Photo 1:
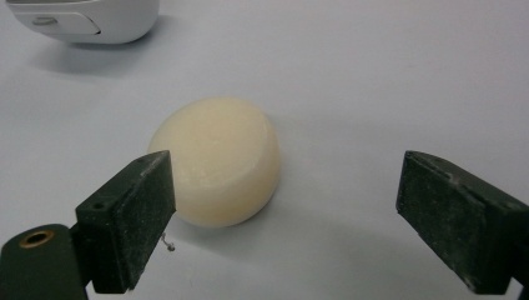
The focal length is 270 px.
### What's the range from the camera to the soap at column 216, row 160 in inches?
About 4.8 inches.

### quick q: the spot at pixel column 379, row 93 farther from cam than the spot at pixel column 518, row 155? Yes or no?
Yes.

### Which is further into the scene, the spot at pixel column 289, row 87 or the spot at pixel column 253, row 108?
The spot at pixel column 289, row 87.

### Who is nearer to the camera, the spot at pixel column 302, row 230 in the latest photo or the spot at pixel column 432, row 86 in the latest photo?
The spot at pixel column 302, row 230 in the latest photo.

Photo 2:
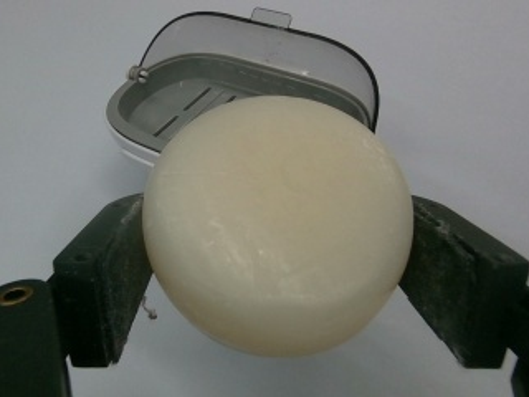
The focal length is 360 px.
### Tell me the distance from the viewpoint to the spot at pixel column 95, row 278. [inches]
About 2.4 inches.

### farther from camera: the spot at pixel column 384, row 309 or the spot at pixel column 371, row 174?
The spot at pixel column 384, row 309.

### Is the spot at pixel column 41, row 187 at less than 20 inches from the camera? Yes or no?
Yes.

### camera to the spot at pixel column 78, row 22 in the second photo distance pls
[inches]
About 11.8 inches.

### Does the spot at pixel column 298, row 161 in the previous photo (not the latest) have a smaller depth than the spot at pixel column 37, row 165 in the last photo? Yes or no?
Yes.

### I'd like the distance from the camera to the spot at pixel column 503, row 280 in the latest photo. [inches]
About 2.7 inches.

